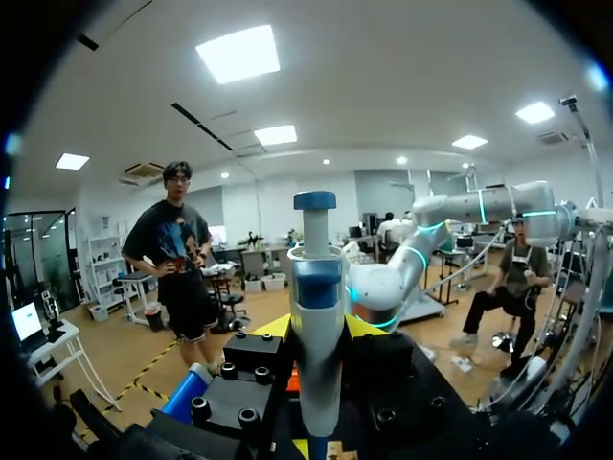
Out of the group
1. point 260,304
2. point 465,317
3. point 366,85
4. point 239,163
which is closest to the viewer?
point 366,85

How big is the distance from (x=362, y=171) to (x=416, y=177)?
171.8cm

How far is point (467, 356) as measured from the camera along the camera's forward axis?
46.60 inches

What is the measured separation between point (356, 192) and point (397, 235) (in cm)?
241.7

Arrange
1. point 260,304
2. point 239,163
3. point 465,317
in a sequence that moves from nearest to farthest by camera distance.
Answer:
point 465,317
point 260,304
point 239,163

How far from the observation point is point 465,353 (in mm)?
1232

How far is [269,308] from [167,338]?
1.607 m

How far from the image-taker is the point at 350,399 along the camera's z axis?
422 millimetres

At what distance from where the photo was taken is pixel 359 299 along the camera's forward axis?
0.361 m

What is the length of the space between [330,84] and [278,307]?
3.006 meters

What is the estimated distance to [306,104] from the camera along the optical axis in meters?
2.039

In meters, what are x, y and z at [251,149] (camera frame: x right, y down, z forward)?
(-1.178, -1.637, 3.317)

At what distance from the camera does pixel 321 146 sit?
3.580 m

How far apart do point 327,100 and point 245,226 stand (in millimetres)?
4078

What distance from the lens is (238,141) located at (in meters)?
2.809

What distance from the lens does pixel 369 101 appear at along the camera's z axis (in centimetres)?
198.1

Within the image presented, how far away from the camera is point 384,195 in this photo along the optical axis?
5.432m

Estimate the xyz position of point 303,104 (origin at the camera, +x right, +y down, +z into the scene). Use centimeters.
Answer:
(-15.5, -160.6, 203.4)

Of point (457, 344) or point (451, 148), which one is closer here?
point (457, 344)

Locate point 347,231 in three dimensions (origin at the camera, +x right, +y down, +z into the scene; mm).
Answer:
(832, -227, 5423)

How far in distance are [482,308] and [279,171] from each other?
15.638 feet

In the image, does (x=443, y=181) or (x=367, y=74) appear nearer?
(x=367, y=74)

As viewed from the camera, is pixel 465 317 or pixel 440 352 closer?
pixel 440 352
